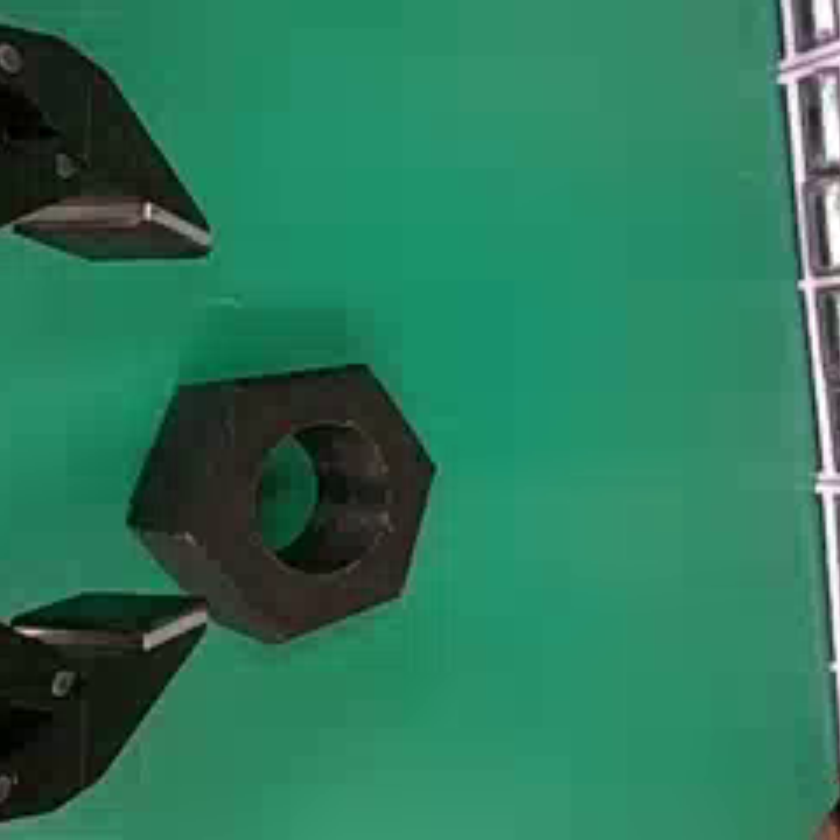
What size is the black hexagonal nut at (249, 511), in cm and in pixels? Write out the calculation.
True size ≈ 9.9 cm
Endpoints: (135, 526), (430, 489)
Apparent size = sqrt((430 - 135)^2 + (526 - 489)^2) = 297 px
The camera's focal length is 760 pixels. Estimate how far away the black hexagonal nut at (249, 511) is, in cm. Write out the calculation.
Distance = focal length * true size / apparent size = 760 * 9.9 / 297 = 25.3 cm
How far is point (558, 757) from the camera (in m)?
0.396
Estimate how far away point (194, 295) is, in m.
0.268
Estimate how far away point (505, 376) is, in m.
0.376
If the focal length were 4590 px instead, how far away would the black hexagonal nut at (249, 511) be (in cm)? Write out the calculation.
Distance = focal length * true size / apparent size = 4590 * 9.9 / 297 = 153.0 cm
